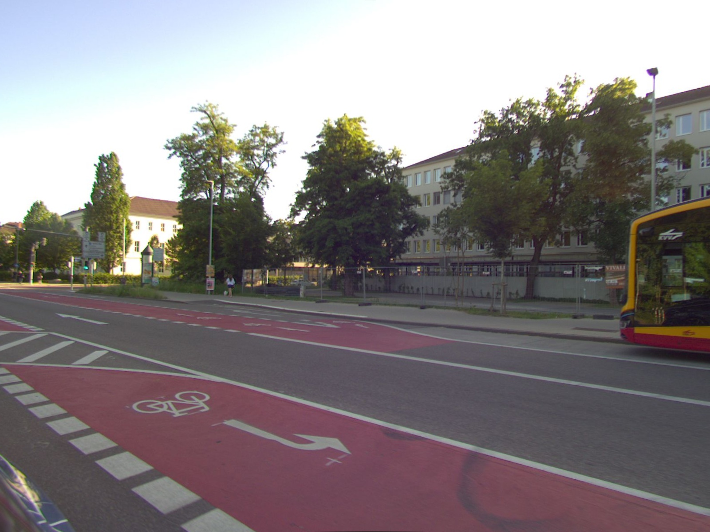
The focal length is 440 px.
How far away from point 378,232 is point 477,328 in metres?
21.2

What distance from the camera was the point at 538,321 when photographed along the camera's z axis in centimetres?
1586

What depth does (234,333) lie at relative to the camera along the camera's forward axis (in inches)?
465

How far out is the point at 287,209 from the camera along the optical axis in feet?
195

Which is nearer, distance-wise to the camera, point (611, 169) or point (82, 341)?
point (82, 341)

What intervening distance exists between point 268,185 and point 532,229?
35808 millimetres

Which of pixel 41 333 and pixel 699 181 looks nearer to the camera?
pixel 41 333

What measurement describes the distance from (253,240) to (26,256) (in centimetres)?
5527

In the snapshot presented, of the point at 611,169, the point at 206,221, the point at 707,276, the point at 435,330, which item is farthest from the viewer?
the point at 206,221

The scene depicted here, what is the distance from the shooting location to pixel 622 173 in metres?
31.0

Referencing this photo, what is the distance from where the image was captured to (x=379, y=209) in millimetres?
34768

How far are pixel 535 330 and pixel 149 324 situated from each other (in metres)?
11.9

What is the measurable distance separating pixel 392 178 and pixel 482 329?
4021 cm

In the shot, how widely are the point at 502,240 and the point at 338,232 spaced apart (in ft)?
58.5

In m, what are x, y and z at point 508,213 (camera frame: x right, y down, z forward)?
(6.11, -2.04, 17.37)

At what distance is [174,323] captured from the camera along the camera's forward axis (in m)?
14.2

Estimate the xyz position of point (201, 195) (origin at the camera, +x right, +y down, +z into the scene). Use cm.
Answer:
(-1585, -711, 4666)

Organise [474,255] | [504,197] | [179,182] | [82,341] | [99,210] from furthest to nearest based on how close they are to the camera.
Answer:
1. [99,210]
2. [474,255]
3. [179,182]
4. [504,197]
5. [82,341]

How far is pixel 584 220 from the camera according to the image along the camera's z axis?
32.2 meters

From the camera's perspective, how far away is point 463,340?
11.3 m

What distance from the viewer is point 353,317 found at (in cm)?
1824

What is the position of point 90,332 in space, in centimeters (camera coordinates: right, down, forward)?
(-653, 161, 1125)

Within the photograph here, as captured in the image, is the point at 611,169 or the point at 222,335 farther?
the point at 611,169
